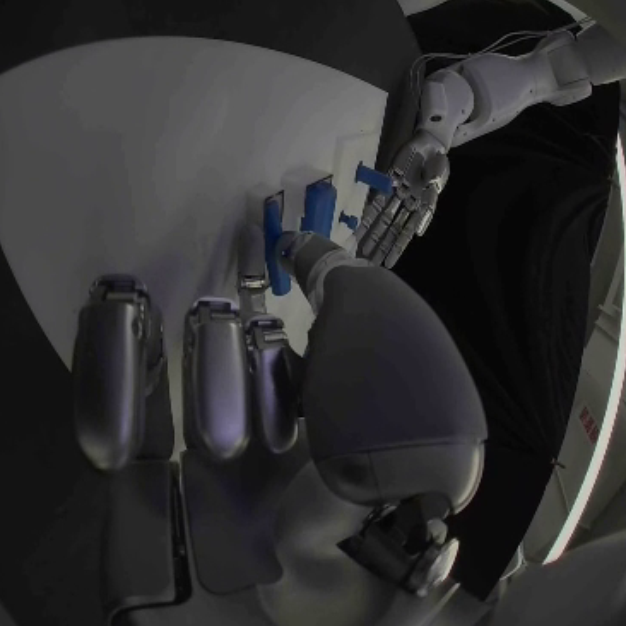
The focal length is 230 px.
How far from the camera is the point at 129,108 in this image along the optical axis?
5.8 centimetres

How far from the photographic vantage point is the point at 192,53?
6.7 cm

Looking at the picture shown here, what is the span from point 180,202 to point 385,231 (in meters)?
0.288

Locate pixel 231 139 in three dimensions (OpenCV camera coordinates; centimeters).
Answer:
(-4.5, -7.7, 10.8)

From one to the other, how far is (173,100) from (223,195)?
2.13 inches

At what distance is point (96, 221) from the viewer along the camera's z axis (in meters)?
0.065

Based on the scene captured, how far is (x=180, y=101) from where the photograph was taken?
7.5 cm

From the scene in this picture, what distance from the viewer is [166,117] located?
0.241 feet

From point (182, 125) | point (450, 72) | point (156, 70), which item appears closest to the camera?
point (156, 70)

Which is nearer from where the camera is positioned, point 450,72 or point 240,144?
point 240,144

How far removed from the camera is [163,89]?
6.6cm

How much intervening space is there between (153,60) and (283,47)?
9.0 centimetres

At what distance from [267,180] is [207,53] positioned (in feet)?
0.263

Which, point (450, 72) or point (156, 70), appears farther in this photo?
point (450, 72)

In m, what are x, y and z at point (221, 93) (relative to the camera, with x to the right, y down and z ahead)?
(-0.046, -0.089, 0.089)

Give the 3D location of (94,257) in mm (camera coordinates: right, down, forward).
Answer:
(-92, -17, 69)

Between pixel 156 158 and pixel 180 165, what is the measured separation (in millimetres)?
13

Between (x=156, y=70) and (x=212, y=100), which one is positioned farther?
(x=212, y=100)

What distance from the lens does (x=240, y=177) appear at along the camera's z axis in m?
0.126

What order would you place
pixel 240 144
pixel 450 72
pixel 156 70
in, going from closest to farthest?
pixel 156 70 → pixel 240 144 → pixel 450 72

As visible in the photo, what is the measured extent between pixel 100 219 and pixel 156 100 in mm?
48

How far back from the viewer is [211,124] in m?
0.094

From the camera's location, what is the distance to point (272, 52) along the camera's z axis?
0.101 meters
